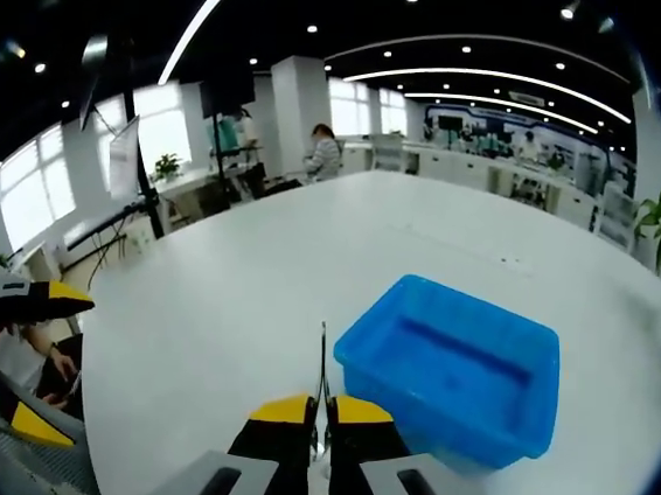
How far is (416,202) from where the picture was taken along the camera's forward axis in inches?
24.74

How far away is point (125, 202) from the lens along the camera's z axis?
0.486m

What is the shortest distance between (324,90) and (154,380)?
4.656 metres

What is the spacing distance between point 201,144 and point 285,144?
60.00 inches

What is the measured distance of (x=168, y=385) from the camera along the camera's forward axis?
0.172 metres

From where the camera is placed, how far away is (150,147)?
303.1 cm

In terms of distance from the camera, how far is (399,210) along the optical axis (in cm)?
56.9

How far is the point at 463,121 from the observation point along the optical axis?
4118 millimetres

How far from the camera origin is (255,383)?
0.602 ft

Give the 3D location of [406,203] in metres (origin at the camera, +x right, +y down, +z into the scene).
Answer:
(0.199, -0.117, 0.620)

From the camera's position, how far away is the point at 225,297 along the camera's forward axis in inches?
11.83

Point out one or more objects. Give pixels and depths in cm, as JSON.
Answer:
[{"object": "blue container", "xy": [457, 370], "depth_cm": 17.9}]

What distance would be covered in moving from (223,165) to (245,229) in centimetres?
183.3

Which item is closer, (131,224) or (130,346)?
(130,346)

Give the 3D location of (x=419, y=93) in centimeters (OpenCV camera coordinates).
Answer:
(231.8, -404.6, 521.5)

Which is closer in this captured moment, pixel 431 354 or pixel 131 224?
pixel 431 354

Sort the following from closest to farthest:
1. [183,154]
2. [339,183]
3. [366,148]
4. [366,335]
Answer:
[366,335]
[339,183]
[366,148]
[183,154]

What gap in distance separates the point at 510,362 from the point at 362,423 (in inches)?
7.55
